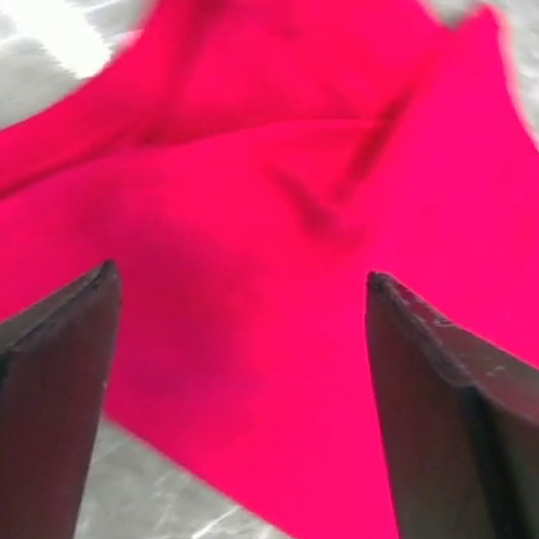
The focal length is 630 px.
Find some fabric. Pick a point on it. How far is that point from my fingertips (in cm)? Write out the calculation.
Where the fingertips would meet: at (241, 283), depth ≈ 14.9 cm
Fabric: at (295, 133), depth ≈ 26.6 cm
Forward = object depth − fingertip depth = 26.6 − 14.9 = 11.7 cm
Right of the fingertips ≈ 1.8 cm
Down from the fingertips ≈ -5.0 cm
Distance = √(forward² + right² + down²) = √(11.7² + 1.8² + (-5.0)²) = 12.9 cm
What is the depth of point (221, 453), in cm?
28.7
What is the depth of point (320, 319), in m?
0.287
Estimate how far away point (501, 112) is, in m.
0.312
